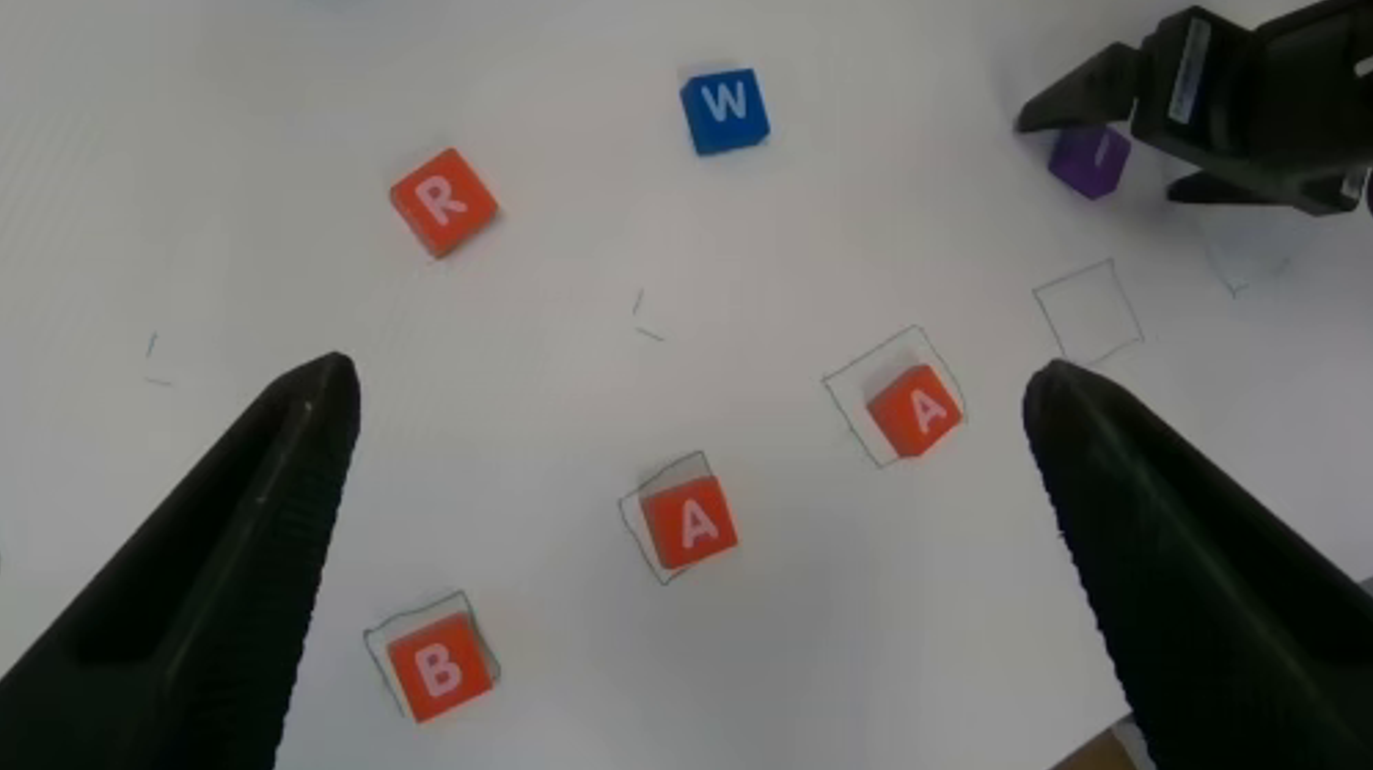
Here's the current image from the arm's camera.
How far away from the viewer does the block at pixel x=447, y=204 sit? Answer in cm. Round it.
34 centimetres

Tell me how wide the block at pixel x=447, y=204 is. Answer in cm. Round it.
3 centimetres

